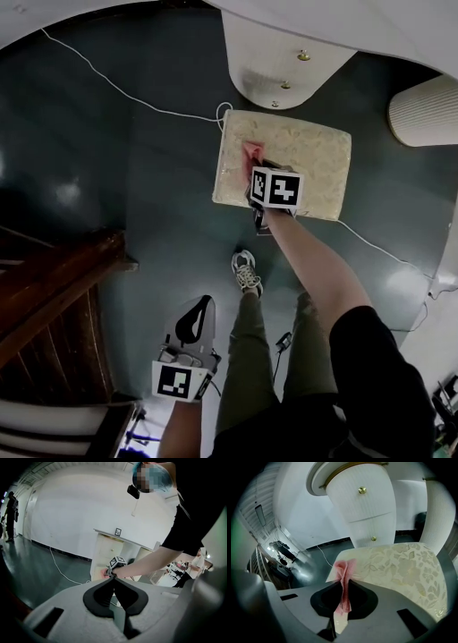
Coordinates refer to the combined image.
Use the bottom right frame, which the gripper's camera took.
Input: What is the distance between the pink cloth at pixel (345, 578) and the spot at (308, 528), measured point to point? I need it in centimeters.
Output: 148.5
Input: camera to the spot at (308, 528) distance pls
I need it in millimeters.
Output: 1075
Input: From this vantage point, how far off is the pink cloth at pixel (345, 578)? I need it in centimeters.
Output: 9.2
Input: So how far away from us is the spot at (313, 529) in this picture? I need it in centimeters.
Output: 106.7
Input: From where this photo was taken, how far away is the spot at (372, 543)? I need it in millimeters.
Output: 281
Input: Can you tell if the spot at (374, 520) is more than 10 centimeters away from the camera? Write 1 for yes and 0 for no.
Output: 1
